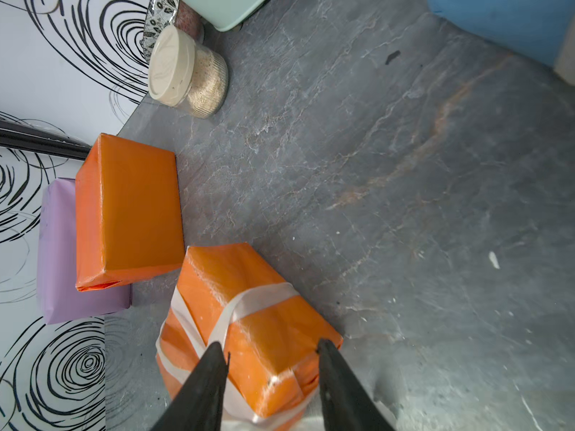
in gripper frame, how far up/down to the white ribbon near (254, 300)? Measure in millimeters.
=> 46 millimeters down
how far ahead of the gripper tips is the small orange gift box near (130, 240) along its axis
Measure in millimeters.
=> 204 millimeters
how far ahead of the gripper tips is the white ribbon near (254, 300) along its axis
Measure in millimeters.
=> 72 millimeters
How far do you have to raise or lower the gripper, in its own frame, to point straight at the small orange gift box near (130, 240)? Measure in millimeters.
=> 80 millimeters down
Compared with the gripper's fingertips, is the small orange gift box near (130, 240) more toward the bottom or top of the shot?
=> top
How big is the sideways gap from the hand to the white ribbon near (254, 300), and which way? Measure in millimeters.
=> 13 millimeters to the left
